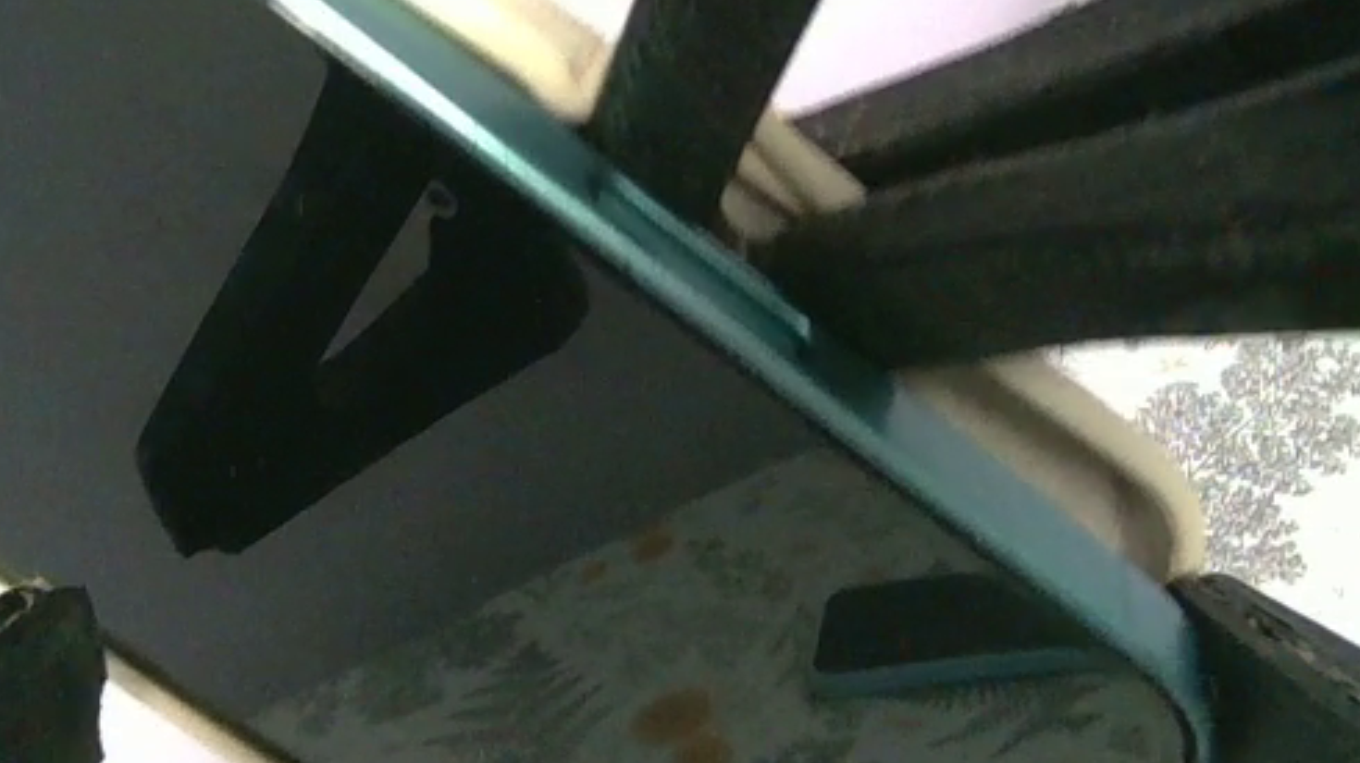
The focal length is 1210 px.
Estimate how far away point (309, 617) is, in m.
0.10
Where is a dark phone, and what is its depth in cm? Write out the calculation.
Position in the image: (928, 631)
Opposite edges: (818, 646), (1060, 616)
Apparent size = √((1060 - 818)² + (646 - 616)²) = 244 px
Physical size ≈ 1.7 cm
Distance from the camera = focal length × physical size / apparent size = 1210 × 1.7 / 244 = 8.4 cm
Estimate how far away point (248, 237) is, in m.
0.08
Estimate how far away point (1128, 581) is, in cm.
8.4
